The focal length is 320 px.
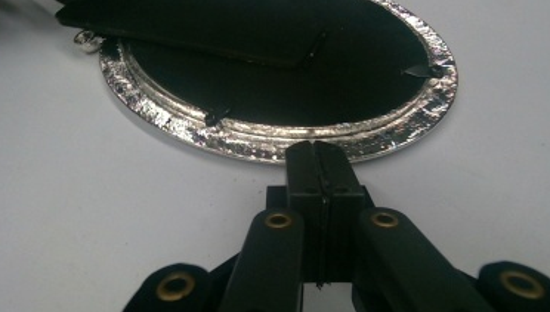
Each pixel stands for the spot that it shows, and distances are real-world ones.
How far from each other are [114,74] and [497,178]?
166mm

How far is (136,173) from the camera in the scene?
130mm

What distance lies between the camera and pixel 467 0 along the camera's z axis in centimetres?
17.2

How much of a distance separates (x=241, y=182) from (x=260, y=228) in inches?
2.16

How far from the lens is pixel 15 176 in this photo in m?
0.134

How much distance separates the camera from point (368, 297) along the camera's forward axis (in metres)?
0.066

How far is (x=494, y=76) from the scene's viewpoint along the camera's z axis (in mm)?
143

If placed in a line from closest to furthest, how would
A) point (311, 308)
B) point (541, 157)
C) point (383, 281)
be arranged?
point (383, 281) < point (311, 308) < point (541, 157)

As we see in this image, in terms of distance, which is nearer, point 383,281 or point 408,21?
point 383,281

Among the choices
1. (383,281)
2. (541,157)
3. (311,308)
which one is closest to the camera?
(383,281)

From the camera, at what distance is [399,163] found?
123mm

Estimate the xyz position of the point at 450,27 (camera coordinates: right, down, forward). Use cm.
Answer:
(9.1, -6.7, 16.2)

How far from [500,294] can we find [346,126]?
0.222 feet

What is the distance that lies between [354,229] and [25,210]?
0.125 meters

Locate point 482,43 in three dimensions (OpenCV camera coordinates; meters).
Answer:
(0.103, -0.056, 0.154)

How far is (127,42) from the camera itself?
152mm

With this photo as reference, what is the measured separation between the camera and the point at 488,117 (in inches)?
5.14

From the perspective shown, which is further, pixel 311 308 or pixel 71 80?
pixel 71 80

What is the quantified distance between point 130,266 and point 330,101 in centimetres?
9.0

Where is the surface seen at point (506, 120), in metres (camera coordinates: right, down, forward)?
(0.096, -0.015, 0.129)

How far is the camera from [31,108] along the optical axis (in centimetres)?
15.4

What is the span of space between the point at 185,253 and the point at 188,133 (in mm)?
43
